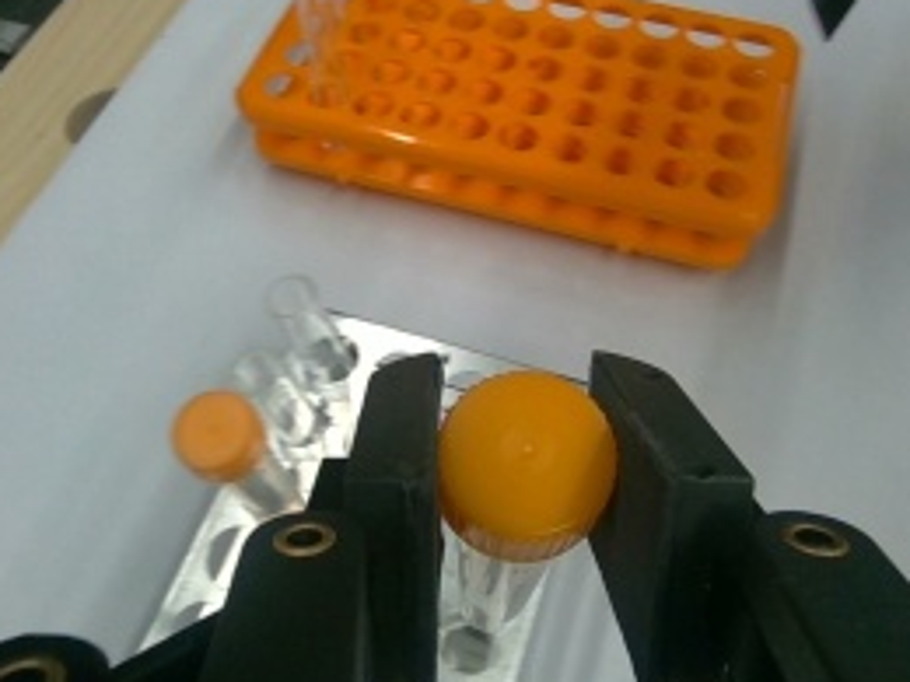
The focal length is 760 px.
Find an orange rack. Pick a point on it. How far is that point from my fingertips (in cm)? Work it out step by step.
Where the fingertips would meet: at (509, 418), depth: about 11.4 cm
Orange rack: at (561, 110), depth: about 33.7 cm
Ahead = object depth - fingertip depth = 33.7 - 11.4 = 22.3 cm
Right of the fingertips: about 4.2 cm
Down from the fingertips: about -12.2 cm
Total distance = sqrt(ahead^2 + right^2 + down^2) = sqrt(22.3^2 + 4.2^2 + (-12.2)^2) = 25.8 cm
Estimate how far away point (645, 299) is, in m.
0.345
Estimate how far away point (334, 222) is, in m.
0.371
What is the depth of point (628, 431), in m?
0.087
